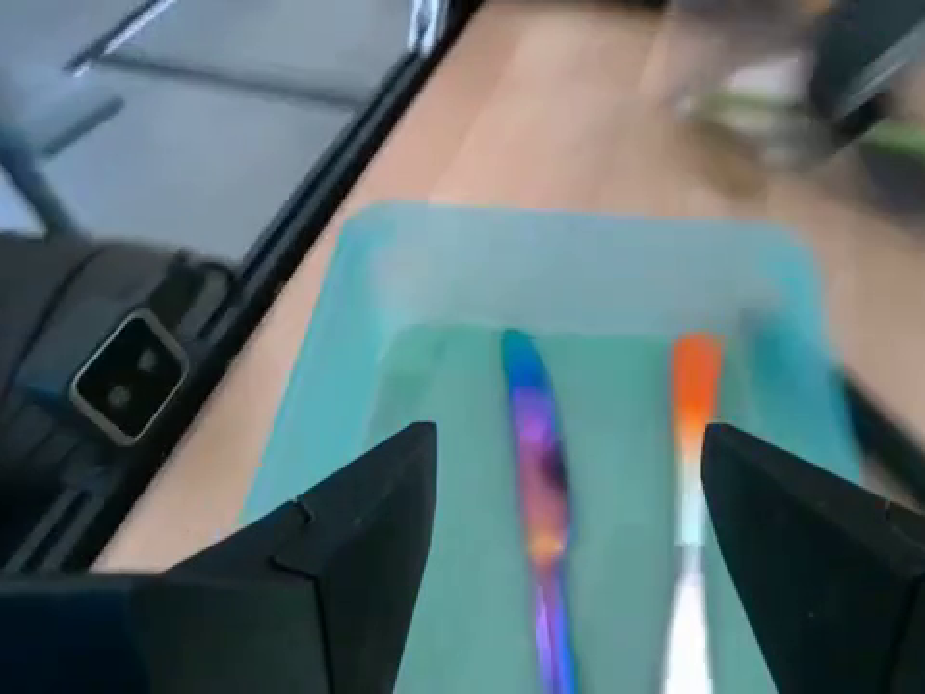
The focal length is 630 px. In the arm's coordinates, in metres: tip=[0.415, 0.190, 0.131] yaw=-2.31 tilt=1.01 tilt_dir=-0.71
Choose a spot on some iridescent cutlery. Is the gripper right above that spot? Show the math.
Iridescent cutlery: pixel (536, 480)
Where the gripper would land: (562, 634)
Error right in the picture ≈ -0.009 m
Error up in the picture ≈ 0.057 m
Picture right, in the arm's axes = (cos(yaw), sin(yaw)) = (cos(-2.31), sin(-2.31)) = (-0.674, -0.739)
Picture up, in the arm's axes = (-sin(yaw), cos(yaw)) = (0.739, -0.674)
Move = error right × picture right + error up × picture up = -0.009 × (-0.674, -0.739) + 0.057 × (0.739, -0.674) = (0.048, -0.032) m
New position = tip + move = (0.415, 0.190) + (0.048, -0.032) = (0.463, 0.158) m
Length of the move = √(0.048² + (-0.032)²) = 0.058 m
Lined up (within 0.02 m)? 0.058 ≥ 0.02, so no
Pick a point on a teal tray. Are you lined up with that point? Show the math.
Teal tray: pixel (338, 417)
Where the gripper would land: (562, 634)
Error right in the picture ≈ -0.089 m
Error up in the picture ≈ 0.078 m
Picture right, in the arm's axes = (cos(yaw), sin(yaw)) = (cos(-2.31), sin(-2.31)) = (-0.674, -0.739)
Picture up, in the arm's axes = (-sin(yaw), cos(yaw)) = (0.739, -0.674)
Move = error right × picture right + error up × picture up = -0.089 × (-0.674, -0.739) + 0.078 × (0.739, -0.674) = (0.118, 0.013) m
New position = tip + move = (0.415, 0.190) + (0.118, 0.013) = (0.533, 0.203) m
Length of the move = √(0.118² + 0.013²) = 0.119 m
Lined up (within 0.02 m)? 0.119 ≥ 0.02, so no
